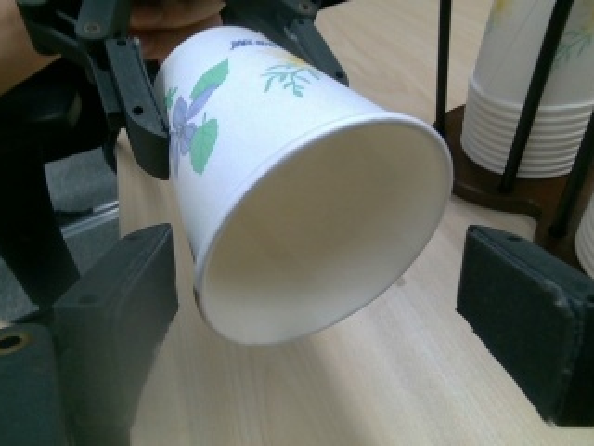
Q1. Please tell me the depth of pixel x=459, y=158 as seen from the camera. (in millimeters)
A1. I'd estimate 259 millimeters.

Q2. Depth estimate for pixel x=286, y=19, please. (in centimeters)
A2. The camera is 15.4 centimeters from pixel x=286, y=19.

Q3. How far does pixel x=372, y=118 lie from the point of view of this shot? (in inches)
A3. The camera is 3.0 inches from pixel x=372, y=118.

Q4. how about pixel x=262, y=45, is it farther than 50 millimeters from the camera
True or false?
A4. true

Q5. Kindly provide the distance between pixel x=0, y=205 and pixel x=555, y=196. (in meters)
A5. Estimated: 0.460 meters.

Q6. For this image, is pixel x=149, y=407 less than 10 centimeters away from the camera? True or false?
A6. false

